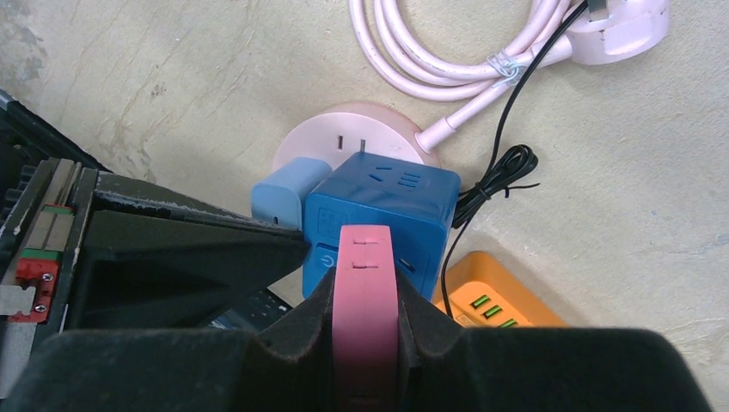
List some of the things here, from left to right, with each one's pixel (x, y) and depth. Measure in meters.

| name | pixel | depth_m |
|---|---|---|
| pink round power strip | [333, 135] | 0.198 |
| pink round power strip | [365, 327] | 0.092 |
| orange power strip | [482, 293] | 0.213 |
| black cable | [520, 160] | 0.194 |

